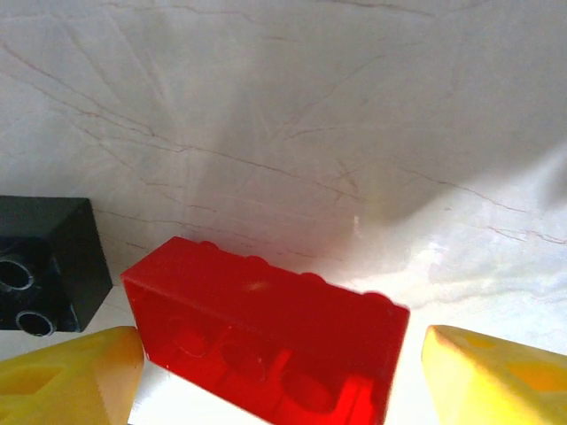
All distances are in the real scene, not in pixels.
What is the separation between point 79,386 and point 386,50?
9.3 cm

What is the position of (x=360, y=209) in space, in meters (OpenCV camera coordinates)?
(0.022, -0.001, 0.095)

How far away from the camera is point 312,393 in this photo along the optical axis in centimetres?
7.3

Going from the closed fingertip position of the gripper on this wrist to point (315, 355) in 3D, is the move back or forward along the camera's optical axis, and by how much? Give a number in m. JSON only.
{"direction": "back", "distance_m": 0.025}

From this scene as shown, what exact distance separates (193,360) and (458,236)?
79mm

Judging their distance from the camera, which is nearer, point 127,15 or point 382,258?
point 127,15

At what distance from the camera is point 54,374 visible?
6.9cm

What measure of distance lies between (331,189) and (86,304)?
0.243 ft

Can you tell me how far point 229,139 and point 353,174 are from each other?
0.03 m

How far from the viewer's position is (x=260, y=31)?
7.4 cm

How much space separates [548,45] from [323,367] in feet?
0.27

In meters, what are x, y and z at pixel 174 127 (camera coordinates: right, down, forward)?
(-0.025, -0.021, 0.085)

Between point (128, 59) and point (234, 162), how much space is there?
0.108 feet

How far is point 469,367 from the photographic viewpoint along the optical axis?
7.1 cm

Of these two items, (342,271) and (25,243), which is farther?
(342,271)

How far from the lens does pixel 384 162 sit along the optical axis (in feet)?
0.29

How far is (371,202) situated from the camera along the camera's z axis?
9.4cm

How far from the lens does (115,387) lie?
80 millimetres

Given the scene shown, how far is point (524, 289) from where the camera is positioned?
108 millimetres

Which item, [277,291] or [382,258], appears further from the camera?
[382,258]

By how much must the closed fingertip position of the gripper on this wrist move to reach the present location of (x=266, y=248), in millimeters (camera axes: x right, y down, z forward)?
(-4, -25, 9)

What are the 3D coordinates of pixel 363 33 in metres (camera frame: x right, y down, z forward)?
(0.018, -0.039, 0.074)

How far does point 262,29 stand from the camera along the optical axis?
7.4 centimetres

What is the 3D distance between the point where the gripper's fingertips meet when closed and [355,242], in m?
0.04

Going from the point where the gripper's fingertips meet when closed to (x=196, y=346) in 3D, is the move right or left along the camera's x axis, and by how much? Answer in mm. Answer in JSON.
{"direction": "left", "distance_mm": 20}
